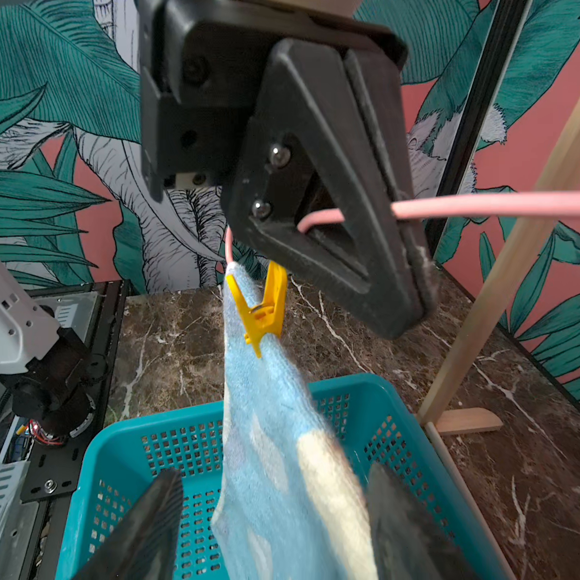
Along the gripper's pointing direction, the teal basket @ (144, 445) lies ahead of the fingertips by 7.6 inches.
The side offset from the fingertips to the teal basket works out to 5.6 inches left.
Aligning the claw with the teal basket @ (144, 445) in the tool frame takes 5.6 inches left and 8.4 inches down.
